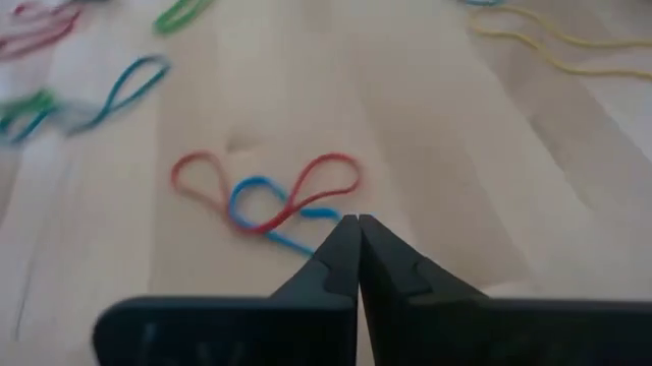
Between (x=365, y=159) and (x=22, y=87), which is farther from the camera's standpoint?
(x=22, y=87)

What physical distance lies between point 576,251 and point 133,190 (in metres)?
0.24

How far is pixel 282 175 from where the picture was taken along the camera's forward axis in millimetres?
194

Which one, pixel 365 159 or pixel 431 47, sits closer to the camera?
pixel 365 159

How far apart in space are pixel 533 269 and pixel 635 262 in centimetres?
4.6

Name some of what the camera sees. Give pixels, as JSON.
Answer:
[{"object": "blue band", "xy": [267, 199]}]

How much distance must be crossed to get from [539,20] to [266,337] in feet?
0.99

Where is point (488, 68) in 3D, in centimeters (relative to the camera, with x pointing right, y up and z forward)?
(11.2, 7.8, 22.5)

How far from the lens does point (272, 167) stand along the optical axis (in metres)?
0.20

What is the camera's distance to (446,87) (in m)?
0.22

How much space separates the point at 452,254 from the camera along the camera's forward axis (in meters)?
0.16

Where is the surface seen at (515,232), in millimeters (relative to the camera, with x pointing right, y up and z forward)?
(95, -25, 164)

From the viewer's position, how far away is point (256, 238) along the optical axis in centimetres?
17.5

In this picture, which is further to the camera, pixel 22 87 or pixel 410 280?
pixel 22 87

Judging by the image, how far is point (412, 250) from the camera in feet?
0.26

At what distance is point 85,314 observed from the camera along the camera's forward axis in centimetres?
16.1

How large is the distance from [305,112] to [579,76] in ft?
0.59

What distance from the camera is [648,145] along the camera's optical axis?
0.600 ft
